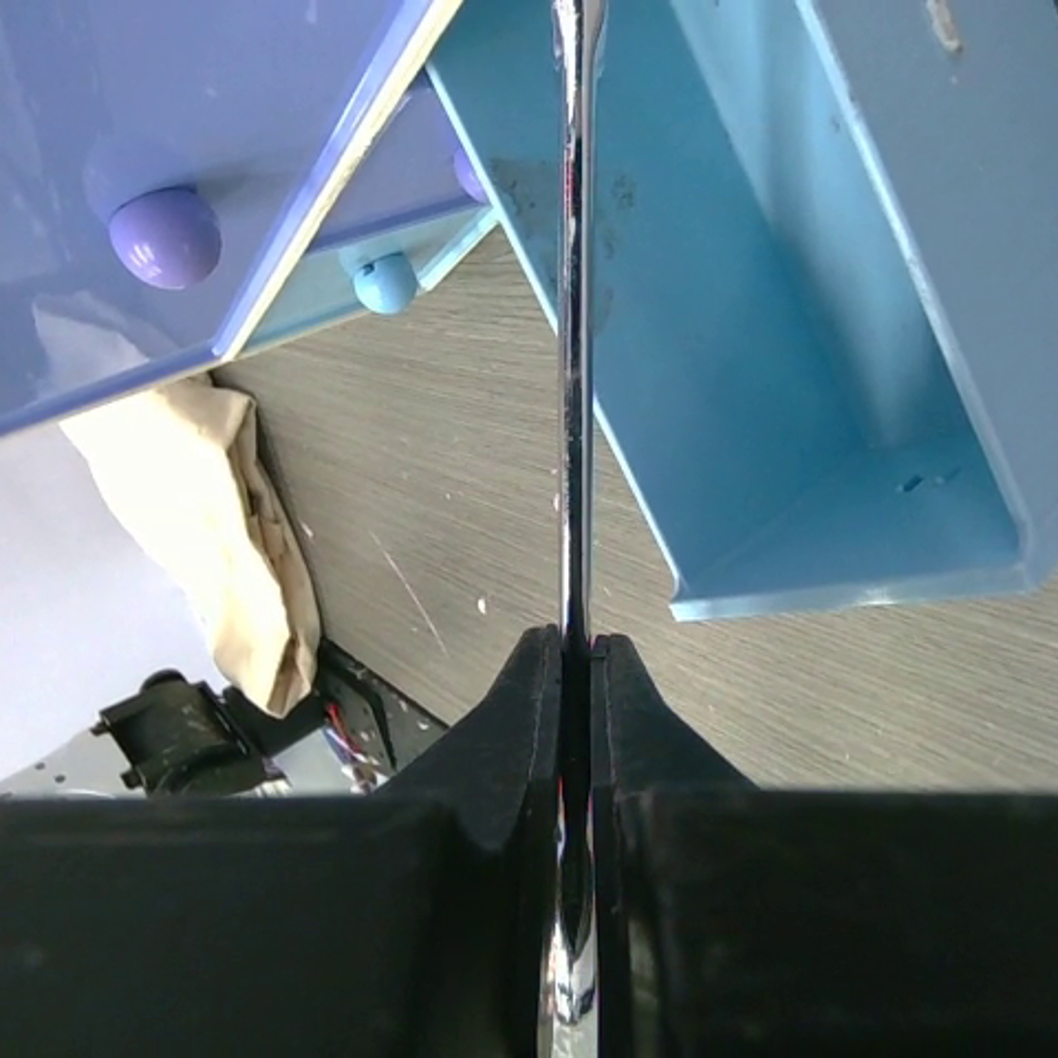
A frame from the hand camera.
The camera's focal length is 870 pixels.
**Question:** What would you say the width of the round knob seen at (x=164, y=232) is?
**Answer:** roughly 18 mm

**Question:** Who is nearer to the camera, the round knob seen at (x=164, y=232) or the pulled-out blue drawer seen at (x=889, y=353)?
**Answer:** the round knob

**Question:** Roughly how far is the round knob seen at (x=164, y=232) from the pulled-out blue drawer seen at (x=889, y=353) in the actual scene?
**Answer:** roughly 150 mm

